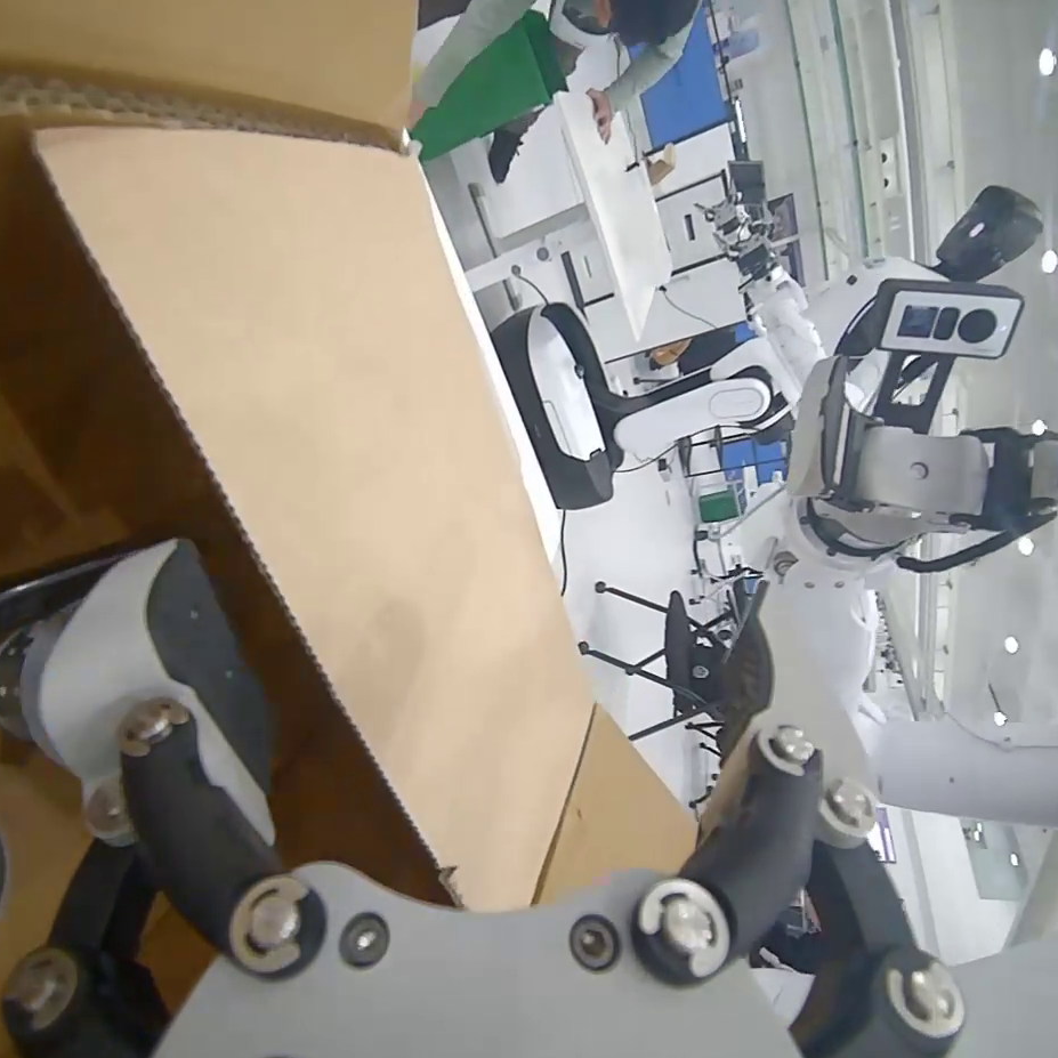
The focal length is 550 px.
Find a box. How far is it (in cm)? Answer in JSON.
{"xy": [187, 379], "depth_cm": 9.8}
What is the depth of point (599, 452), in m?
1.93
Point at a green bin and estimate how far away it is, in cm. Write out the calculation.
Pixel: (513, 78)
Endpoints: (466, 68), (510, 120)
Size in pixels = √((510 − 466)² + (120 − 68)²) = 68 px
Physical size ≈ 18.6 cm
Depth = focal length × physical size / size in pixels = 550 × 18.6 / 68 = 150.4 cm
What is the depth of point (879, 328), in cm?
28.8
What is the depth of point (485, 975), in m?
0.06
